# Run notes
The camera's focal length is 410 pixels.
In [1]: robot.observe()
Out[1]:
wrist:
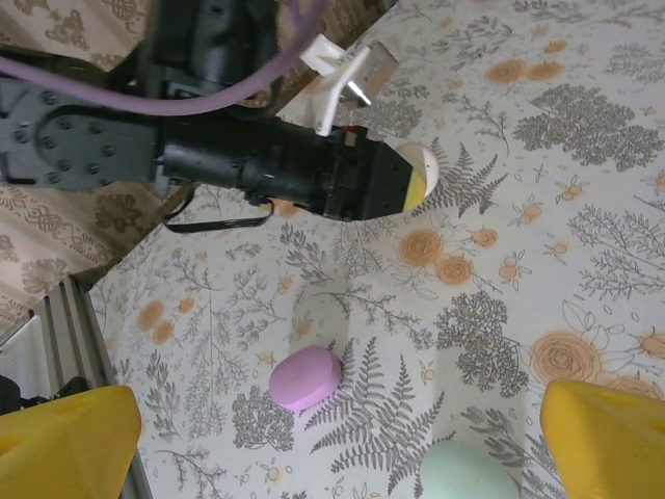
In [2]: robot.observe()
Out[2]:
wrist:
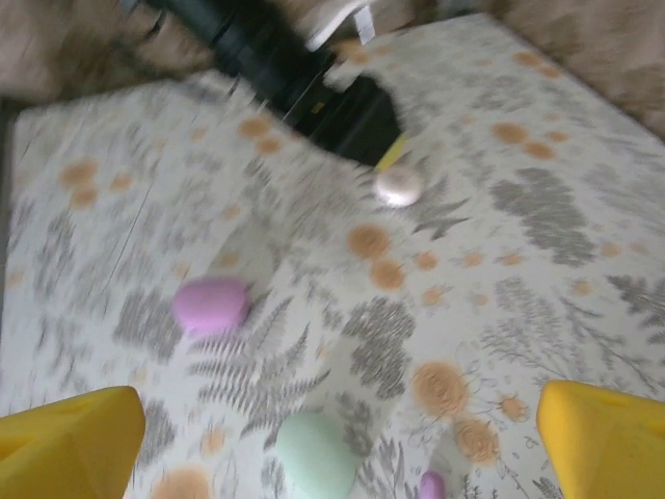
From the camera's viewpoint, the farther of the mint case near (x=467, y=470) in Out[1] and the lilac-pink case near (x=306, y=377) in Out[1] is the lilac-pink case.
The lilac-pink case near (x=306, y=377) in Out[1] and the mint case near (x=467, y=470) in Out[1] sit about 13 cm from each other.
